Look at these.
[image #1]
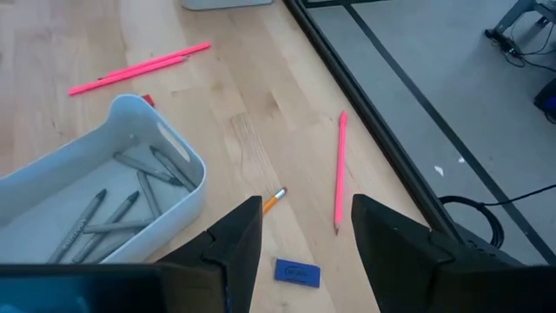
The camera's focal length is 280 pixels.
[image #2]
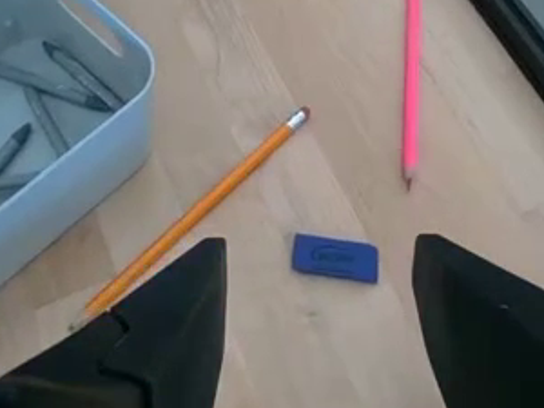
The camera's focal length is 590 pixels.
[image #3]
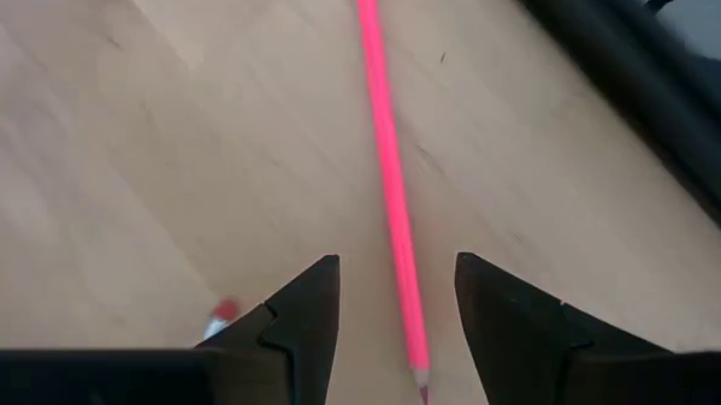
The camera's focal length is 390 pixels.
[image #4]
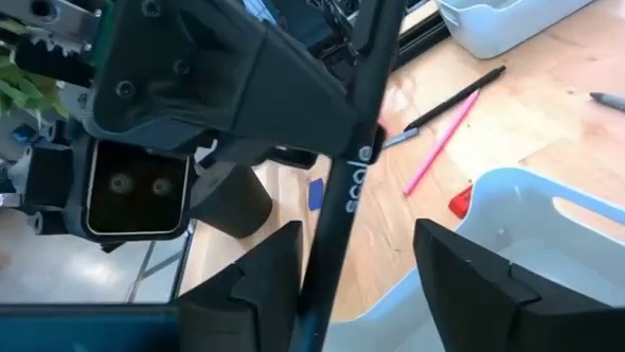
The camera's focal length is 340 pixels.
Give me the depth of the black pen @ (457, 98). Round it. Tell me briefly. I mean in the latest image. The depth is 0.43 m.
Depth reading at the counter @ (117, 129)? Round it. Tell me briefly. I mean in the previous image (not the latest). About 0.16 m.
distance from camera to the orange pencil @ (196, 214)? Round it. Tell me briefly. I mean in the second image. The orange pencil @ (196, 214) sits about 0.34 m away.
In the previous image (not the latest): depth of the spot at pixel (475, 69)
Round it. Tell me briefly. 0.15 m, roughly.
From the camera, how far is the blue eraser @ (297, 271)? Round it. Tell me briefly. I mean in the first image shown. Its depth is about 0.30 m.
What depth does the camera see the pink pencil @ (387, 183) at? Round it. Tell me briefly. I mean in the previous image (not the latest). Roughly 0.14 m from the viewpoint.
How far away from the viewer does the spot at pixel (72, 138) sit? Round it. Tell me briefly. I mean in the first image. 0.34 m, roughly.
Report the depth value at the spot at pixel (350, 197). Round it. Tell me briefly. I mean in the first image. Maybe 0.36 m.
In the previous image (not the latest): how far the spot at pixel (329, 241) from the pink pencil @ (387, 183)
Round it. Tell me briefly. 0.03 m or so.
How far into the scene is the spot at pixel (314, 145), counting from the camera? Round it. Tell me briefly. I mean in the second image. Maybe 0.37 m.
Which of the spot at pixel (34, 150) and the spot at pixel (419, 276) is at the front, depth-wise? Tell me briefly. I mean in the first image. The spot at pixel (419, 276), by the look of it.
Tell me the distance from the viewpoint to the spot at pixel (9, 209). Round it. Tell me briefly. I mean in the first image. Somewhere near 0.28 m.
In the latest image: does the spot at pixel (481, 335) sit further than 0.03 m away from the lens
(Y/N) Y.
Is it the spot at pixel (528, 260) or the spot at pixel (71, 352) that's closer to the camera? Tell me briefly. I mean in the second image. That's the spot at pixel (71, 352).
